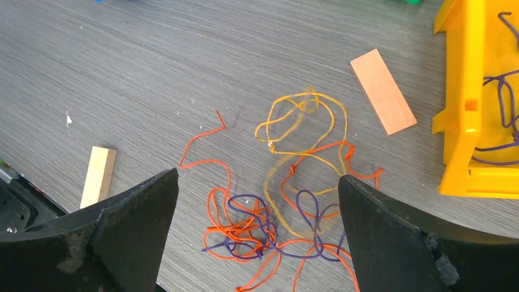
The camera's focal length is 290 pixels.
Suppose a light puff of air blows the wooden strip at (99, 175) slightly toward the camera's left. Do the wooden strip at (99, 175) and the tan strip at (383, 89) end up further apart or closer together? further apart
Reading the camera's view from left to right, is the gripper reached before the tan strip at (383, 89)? yes
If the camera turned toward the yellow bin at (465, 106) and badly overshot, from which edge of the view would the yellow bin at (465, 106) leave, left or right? left
